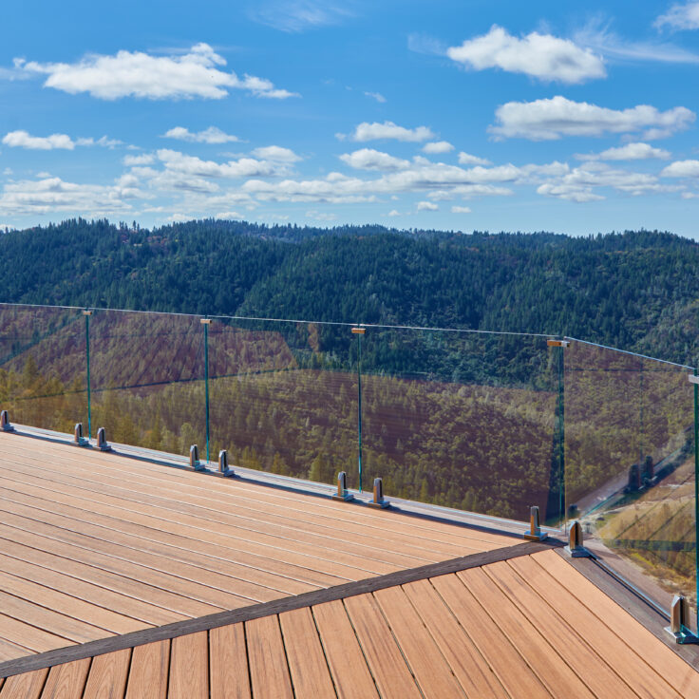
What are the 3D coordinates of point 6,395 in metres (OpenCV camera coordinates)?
(-2.92, 0.39, 5.52)

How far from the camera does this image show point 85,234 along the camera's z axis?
7050cm

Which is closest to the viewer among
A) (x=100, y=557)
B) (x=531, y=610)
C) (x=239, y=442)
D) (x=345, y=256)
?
(x=531, y=610)

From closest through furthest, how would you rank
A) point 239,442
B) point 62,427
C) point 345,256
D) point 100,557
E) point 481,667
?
point 481,667 → point 100,557 → point 239,442 → point 62,427 → point 345,256

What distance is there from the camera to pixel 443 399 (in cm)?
355

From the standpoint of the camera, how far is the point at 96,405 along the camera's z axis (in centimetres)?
496

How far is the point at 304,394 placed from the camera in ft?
13.5

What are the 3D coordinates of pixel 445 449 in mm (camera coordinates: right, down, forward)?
(528, 549, 3561)

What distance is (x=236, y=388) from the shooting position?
14.4 ft

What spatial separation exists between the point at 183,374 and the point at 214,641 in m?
2.68

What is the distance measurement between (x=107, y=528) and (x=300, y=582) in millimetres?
1175

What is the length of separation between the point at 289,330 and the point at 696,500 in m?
2.58

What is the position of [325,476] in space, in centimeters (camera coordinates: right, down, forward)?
(-15, 77, 396)

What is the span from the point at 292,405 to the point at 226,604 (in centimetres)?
183

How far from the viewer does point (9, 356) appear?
5.61m

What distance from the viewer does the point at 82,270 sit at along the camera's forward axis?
210 feet

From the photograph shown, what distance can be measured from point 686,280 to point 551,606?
62955 mm

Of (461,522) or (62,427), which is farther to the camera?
(62,427)

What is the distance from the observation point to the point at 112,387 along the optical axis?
4.93 m

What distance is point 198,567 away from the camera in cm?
275

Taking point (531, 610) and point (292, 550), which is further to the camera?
point (292, 550)

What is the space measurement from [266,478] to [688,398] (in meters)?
2.52
